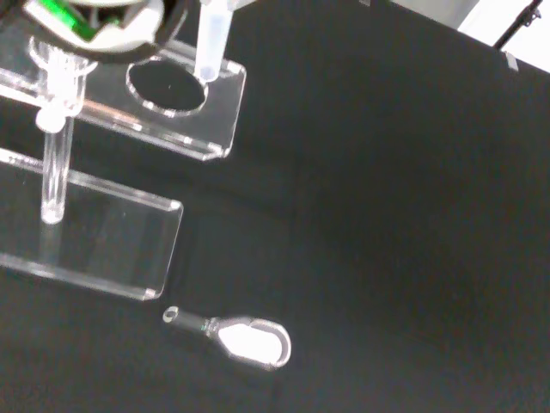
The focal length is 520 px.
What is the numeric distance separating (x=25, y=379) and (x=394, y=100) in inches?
21.50

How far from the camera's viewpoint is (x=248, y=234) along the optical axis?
0.496 metres

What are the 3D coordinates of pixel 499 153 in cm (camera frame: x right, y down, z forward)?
(30.9, -7.5, 73.6)

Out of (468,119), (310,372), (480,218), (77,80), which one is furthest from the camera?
(468,119)

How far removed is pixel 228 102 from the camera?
30.0 centimetres

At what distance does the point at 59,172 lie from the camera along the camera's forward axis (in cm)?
36.9

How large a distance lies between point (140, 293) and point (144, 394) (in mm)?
78

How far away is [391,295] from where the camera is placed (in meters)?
0.524

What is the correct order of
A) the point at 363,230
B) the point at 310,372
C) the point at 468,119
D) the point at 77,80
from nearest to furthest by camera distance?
the point at 77,80 → the point at 310,372 → the point at 363,230 → the point at 468,119

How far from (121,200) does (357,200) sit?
25.3 cm

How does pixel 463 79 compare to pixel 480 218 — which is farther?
pixel 463 79

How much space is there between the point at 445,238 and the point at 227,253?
267mm

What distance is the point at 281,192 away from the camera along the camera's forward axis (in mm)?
541

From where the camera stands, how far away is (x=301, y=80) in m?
0.653

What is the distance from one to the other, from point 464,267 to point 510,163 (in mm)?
227

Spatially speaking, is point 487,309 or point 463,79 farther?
point 463,79

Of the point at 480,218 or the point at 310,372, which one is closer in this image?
the point at 310,372

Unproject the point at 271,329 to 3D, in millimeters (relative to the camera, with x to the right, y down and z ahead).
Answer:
(-5, 104, 446)

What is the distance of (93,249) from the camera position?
16.86 inches

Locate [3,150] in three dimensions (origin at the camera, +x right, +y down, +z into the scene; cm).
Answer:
(-23.0, -4.8, 44.5)

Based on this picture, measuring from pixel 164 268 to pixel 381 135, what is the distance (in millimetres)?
340

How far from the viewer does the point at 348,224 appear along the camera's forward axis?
553 millimetres

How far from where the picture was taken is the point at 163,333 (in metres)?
0.414
